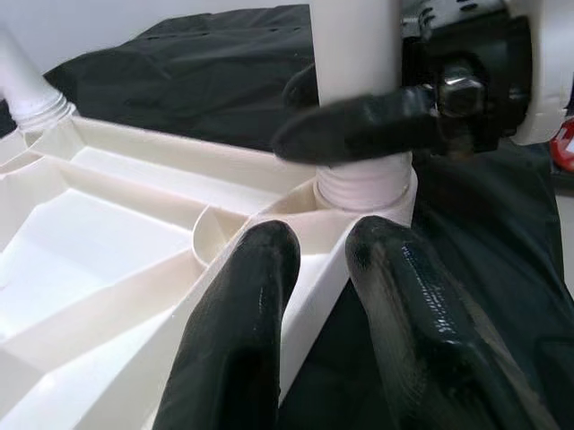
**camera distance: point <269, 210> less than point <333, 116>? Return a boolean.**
False

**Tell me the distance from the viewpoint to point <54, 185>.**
313 millimeters

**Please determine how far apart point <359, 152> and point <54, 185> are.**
288 millimeters

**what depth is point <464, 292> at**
66 millimeters

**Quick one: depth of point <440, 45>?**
126 millimeters

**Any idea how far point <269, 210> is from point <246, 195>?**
47 millimeters

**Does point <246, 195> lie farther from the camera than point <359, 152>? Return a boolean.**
True

